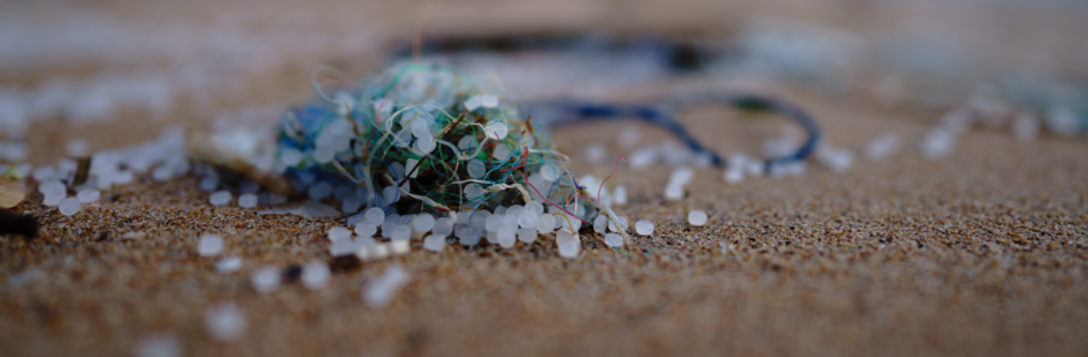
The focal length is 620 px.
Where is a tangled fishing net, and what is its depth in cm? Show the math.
Pixel: (427, 149)
Opposite edges: (280, 125), (613, 214)
Apparent size = sqrt((613 - 280)**2 + (214 - 125)**2) = 345 px
True size ~ 7.2 cm
Distance from the camera = focal length * true size / apparent size = 620 * 7.2 / 345 = 12.9 cm
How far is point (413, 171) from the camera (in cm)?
12.2
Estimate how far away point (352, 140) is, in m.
0.132
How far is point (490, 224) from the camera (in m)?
0.120
